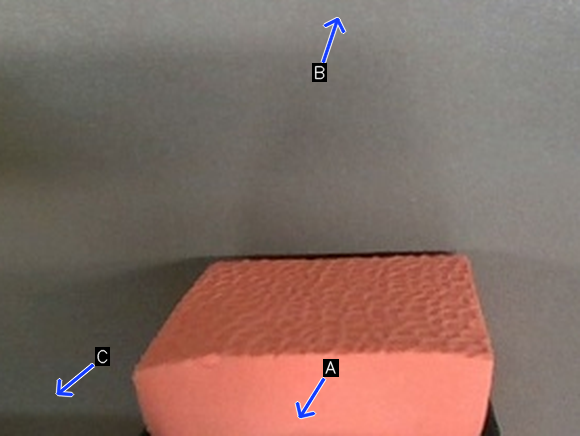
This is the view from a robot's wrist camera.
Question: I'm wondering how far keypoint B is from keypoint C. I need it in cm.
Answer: 11.6 cm

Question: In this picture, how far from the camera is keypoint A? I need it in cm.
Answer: 13.4 cm

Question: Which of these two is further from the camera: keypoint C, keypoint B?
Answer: keypoint C

